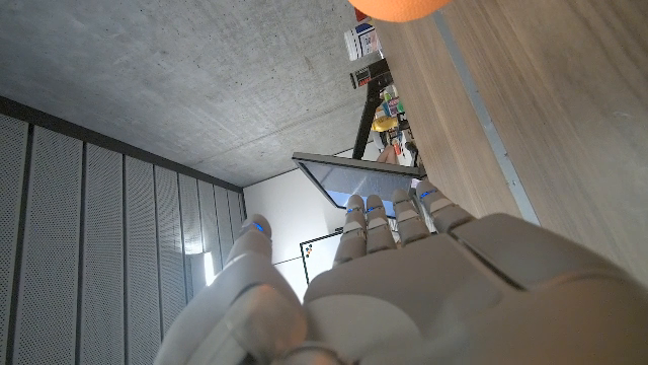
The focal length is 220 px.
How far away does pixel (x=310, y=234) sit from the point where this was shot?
2.33 meters
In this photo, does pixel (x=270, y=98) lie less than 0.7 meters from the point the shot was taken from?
no
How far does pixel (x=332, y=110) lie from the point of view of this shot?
1.69 meters
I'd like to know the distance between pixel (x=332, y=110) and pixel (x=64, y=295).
1.73 meters
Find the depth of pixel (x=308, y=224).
2.36 meters
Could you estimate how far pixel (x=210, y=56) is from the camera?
1.06 meters
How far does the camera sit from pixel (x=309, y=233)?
2.33 meters
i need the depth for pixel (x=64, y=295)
1.02 meters
